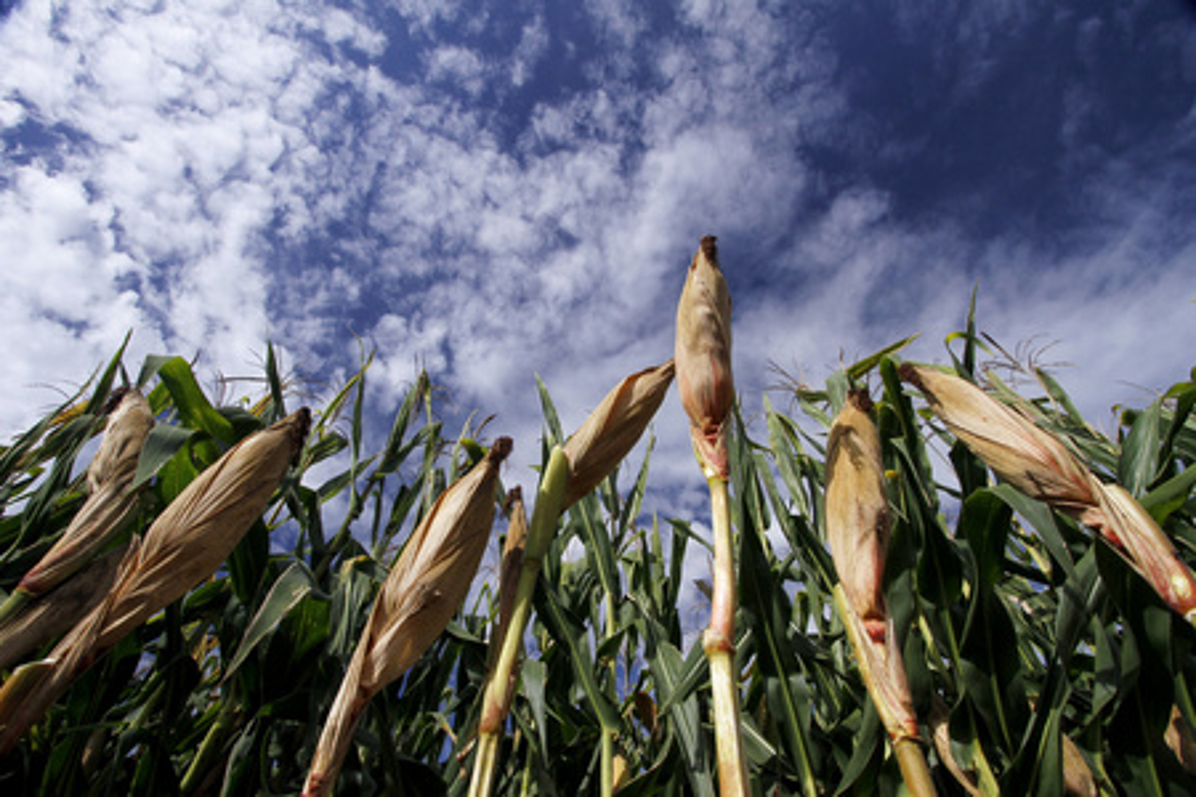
Depth to the dried brown husk at (x=859, y=511), please.

The depth is 61.4 centimetres.

